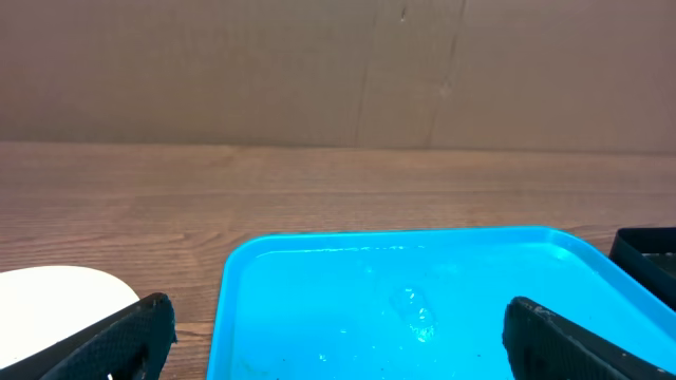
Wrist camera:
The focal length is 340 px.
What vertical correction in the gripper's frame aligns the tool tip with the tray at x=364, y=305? 15.7 centimetres down.
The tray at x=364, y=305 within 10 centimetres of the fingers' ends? No.
